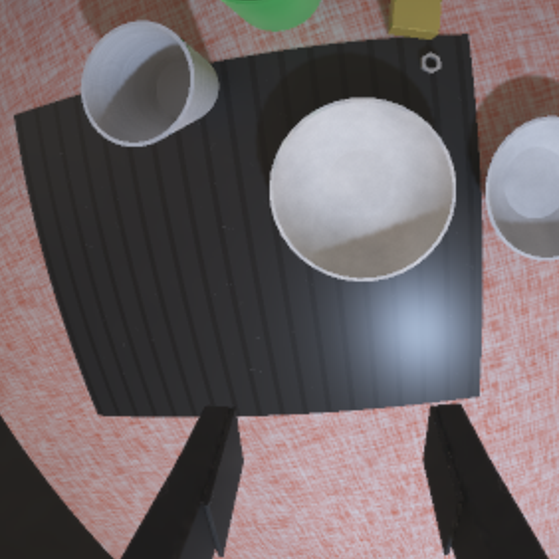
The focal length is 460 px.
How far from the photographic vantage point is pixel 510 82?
341 mm

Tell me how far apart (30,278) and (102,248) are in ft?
0.368

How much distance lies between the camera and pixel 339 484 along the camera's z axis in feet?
1.719

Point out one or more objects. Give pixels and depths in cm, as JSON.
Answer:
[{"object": "cup", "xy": [145, 84], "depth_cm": 36.3}, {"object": "block", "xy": [415, 10], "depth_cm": 30.0}, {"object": "bowl", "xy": [363, 189], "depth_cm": 39.0}, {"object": "nut", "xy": [435, 58], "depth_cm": 33.7}]

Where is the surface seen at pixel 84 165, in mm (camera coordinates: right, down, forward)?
(-195, -110, 421)

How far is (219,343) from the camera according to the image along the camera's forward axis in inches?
18.51

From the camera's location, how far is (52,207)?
442mm

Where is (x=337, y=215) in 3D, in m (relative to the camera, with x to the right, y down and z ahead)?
(0.051, -0.057, 0.401)

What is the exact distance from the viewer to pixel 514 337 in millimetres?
426

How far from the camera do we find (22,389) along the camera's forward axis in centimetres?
54.5

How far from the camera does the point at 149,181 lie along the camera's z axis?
418mm

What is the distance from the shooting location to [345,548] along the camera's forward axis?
1.875 ft
